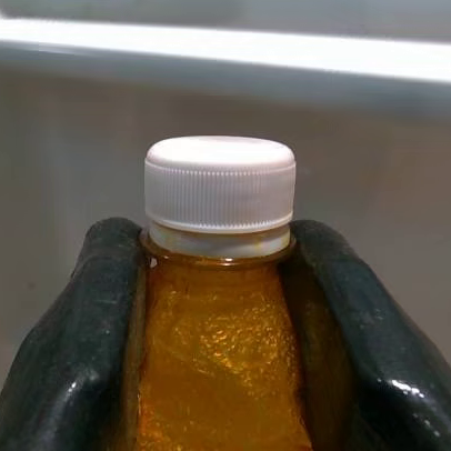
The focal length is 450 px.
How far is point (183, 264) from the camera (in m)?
0.079
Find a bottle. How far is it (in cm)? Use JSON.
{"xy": [213, 387], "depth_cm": 7.7}
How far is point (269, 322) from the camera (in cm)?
8.0
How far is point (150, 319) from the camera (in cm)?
8.1
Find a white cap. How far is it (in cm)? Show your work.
Position in the image: (218, 184)
Opposite edges: (144, 184), (294, 184)
Span in the image = 294 - 144 = 150 px
Physical span ≈ 2.6 cm
Depth = focal length · physical span / span in the image = 450 · 2.6 / 150 = 7.8 cm
